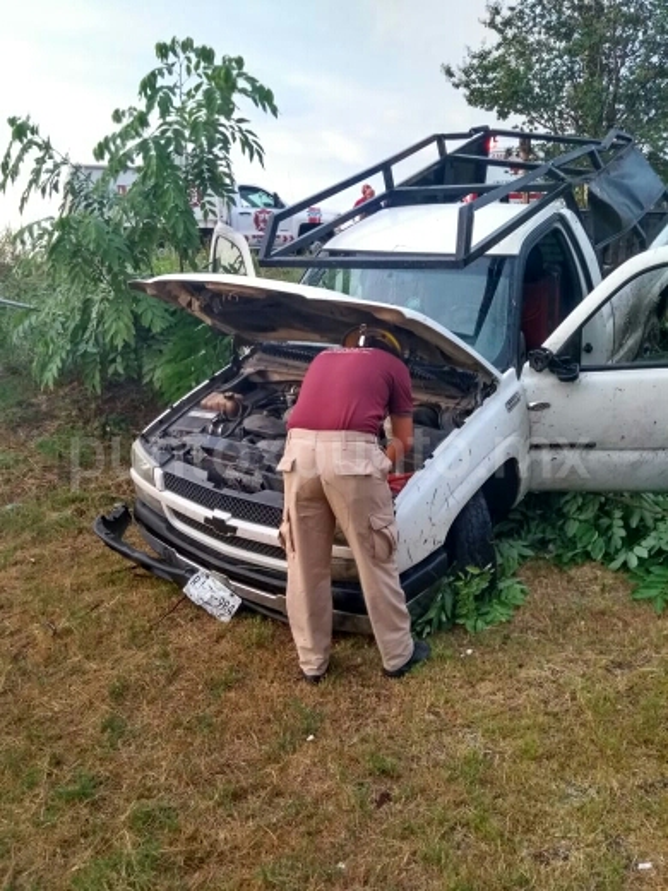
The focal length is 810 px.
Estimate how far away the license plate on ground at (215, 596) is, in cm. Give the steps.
Opposite edges: (190, 577), (235, 614)
True size: about 28.0 cm
Size in pixels = sqrt((235 - 190)^2 + (614 - 577)^2) = 58 px
Distance = focal length * true size / size in pixels = 810 * 28.0 / 58 = 391.0 cm
